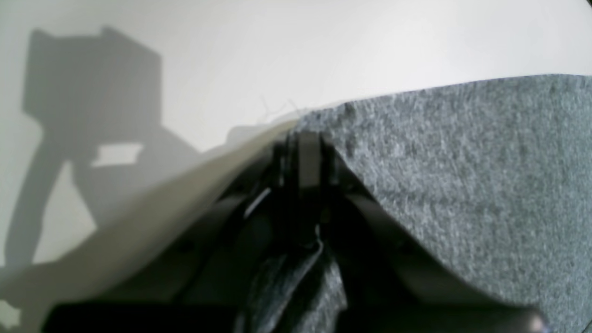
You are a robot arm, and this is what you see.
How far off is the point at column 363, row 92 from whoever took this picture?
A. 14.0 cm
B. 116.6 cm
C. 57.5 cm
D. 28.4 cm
A
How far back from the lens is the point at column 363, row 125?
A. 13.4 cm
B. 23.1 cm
A
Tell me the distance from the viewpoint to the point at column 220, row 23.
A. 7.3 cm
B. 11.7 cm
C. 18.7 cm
B
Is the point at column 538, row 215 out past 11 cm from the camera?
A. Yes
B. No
A
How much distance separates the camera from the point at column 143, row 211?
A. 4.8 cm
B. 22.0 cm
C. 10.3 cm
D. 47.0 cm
C
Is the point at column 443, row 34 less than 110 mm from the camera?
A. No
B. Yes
A
